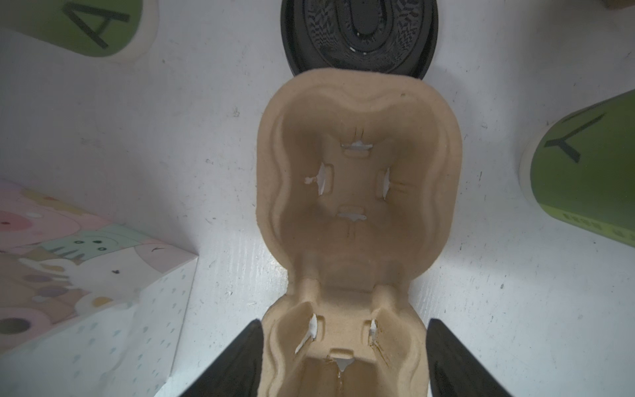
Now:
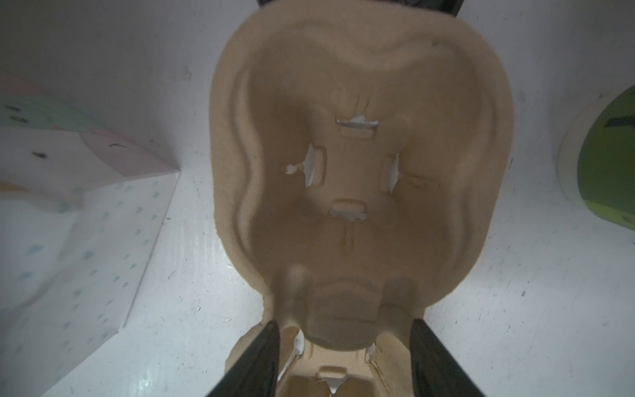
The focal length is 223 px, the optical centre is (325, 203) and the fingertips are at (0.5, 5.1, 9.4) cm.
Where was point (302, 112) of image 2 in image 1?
[316, 140]
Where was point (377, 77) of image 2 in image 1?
[366, 116]
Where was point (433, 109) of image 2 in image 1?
[407, 135]
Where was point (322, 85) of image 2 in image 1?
[331, 120]
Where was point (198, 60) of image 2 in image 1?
[245, 103]
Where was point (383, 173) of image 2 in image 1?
[378, 183]
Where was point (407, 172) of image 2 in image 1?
[395, 181]
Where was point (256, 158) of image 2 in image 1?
[286, 171]
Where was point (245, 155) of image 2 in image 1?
[279, 169]
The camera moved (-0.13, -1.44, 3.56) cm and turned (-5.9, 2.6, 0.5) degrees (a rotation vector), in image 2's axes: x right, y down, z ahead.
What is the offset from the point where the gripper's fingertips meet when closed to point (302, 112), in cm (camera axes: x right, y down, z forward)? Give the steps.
Match in image 1: (316, 140)
Lens distortion: small
Without the rotation = (316, 140) rotated by (5.9, -2.6, -0.5) degrees = (305, 114)
Disparity in x = 305 − 302 = 3 px, too small to triangulate
Depth ≈ 9.7 cm
Right of the camera ≈ -1.0 cm
Down from the camera ≈ -3.7 cm
Offset = (right, down, depth) − fingertips = (-1.0, -3.7, 9.7) − (0.5, 5.1, 9.4) = (-1.5, -8.8, 0.3) cm
Between the fingers? no
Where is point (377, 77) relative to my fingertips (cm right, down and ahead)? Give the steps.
Match in image 1: (366, 116)
Lens distortion: small
Without the rotation = (366, 116) rotated by (5.9, -2.6, -0.5) degrees = (356, 89)
Disparity in x = 356 − 377 = -21 px
Pixels from centre = 356 − 325 = 31 px
Depth = (focal length × move right − pixels from centre × move ahead) / disparity = (223 × (-0.13) − 31 × 3.56) / (-21) = (-28.99 − 110.36) / (-21) = -139.35 / (-21) = 6.6 cm
Right of the camera ≈ 1.5 cm
Down from the camera ≈ -3.5 cm
Offset = (right, down, depth) − fingertips = (1.5, -3.5, 6.6) − (0.5, 5.1, 9.4) = (1.0, -8.6, -2.8) cm
Between the fingers? no
